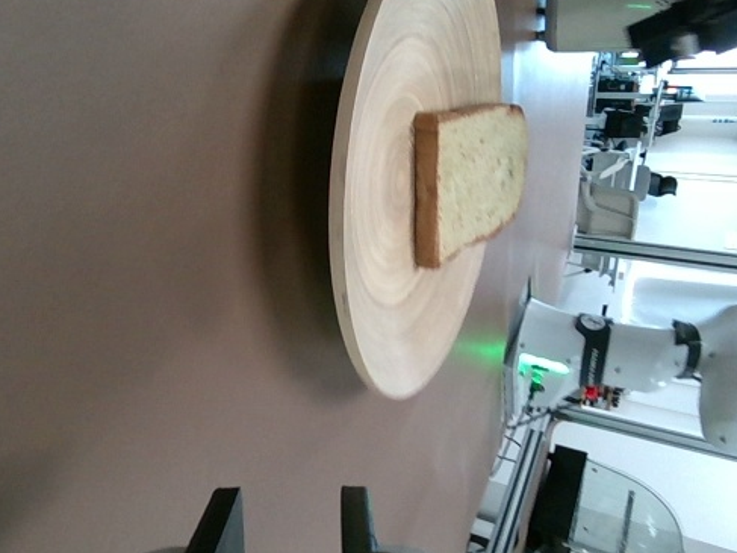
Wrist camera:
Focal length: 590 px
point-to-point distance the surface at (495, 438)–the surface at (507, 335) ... 18.2 cm
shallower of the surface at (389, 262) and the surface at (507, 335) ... the surface at (389, 262)
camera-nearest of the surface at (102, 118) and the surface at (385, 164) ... the surface at (102, 118)
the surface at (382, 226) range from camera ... 37.8 cm
